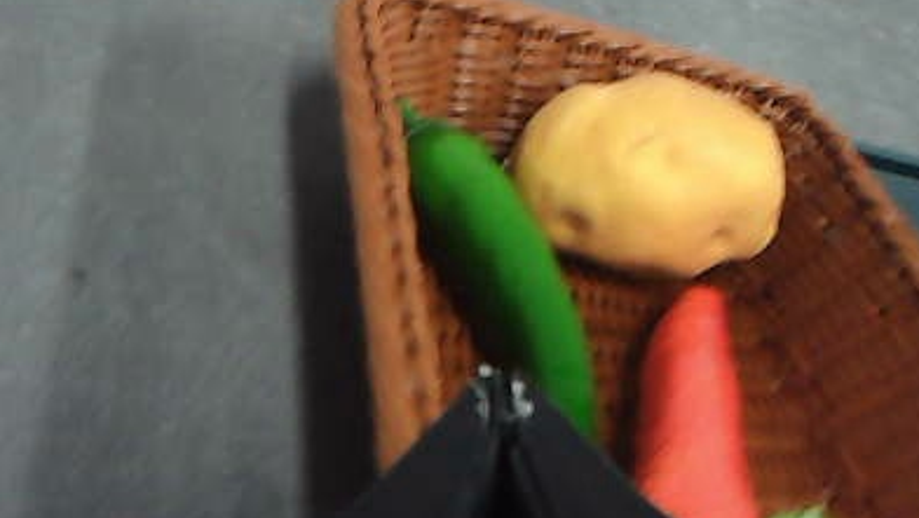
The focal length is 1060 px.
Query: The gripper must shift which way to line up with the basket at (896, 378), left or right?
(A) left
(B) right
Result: B
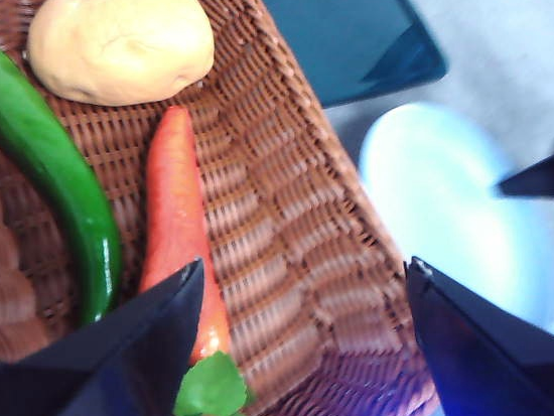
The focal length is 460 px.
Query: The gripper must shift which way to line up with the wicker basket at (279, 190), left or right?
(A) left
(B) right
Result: A
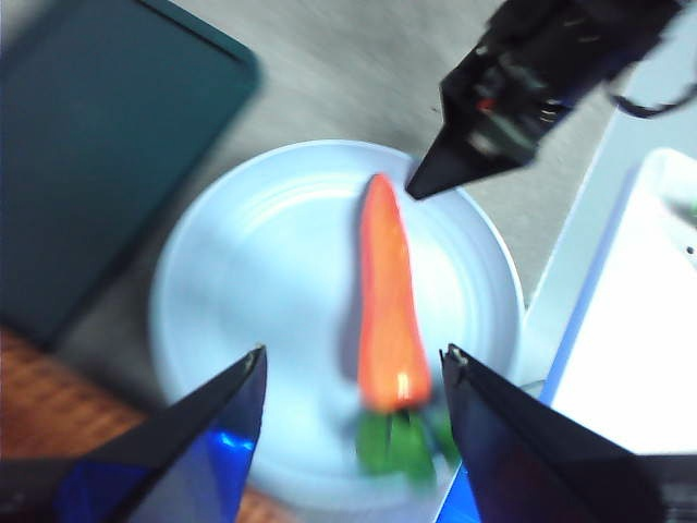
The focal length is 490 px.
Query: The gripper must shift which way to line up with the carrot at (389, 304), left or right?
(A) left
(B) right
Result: B
